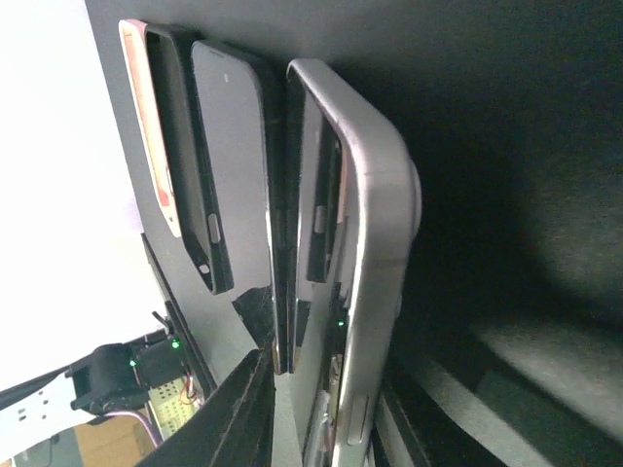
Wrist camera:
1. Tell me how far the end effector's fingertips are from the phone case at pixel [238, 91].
9.0 cm.
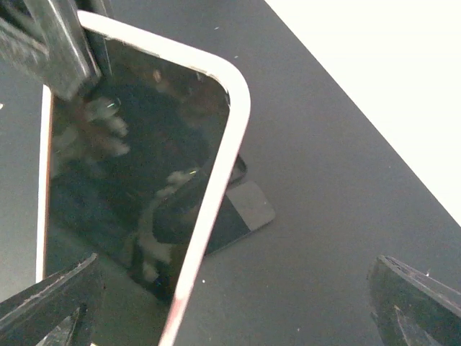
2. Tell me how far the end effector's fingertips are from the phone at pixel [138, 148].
5.4 cm.
